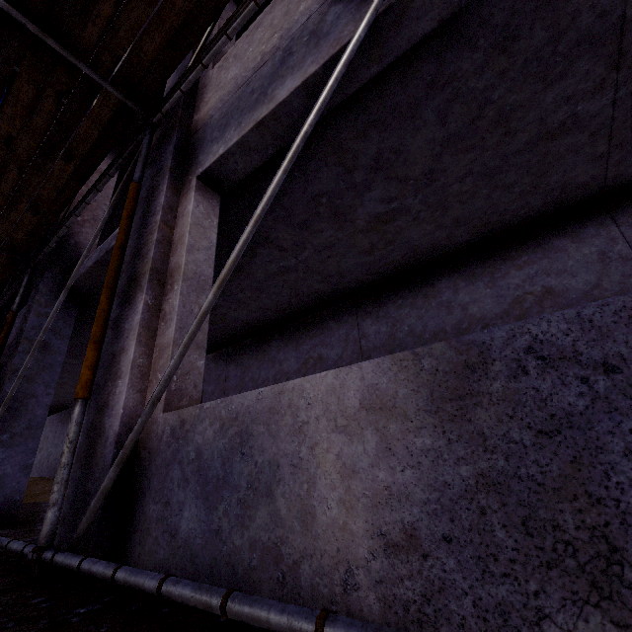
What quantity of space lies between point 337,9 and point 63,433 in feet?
58.1

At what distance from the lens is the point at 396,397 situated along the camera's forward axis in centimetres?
117

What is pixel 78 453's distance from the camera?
2.33 metres

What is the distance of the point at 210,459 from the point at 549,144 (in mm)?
4501

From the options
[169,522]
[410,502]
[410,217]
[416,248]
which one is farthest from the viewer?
[416,248]

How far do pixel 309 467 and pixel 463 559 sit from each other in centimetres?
60

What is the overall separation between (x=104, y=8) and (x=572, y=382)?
4.12 meters

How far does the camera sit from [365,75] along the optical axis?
2332mm

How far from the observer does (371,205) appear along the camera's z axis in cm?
417

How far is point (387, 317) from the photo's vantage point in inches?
231

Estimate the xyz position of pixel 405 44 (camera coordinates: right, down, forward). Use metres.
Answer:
(0.62, -1.87, 2.18)

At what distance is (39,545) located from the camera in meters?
1.80

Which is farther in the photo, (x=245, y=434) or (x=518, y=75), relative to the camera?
(x=518, y=75)

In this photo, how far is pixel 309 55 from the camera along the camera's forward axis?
2.41 meters

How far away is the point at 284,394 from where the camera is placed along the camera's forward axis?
4.91 ft

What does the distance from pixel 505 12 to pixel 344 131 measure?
1482mm

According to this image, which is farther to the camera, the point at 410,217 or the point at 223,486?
the point at 410,217

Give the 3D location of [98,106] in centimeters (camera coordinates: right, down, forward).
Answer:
(-229, -220, 332)

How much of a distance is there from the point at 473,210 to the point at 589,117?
1418mm

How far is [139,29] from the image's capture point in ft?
9.14

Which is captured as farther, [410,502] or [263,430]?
[263,430]

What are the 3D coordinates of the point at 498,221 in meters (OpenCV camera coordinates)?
(2.66, -1.37, 4.61)

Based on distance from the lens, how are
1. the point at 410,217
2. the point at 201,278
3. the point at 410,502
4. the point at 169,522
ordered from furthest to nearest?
the point at 410,217, the point at 201,278, the point at 169,522, the point at 410,502
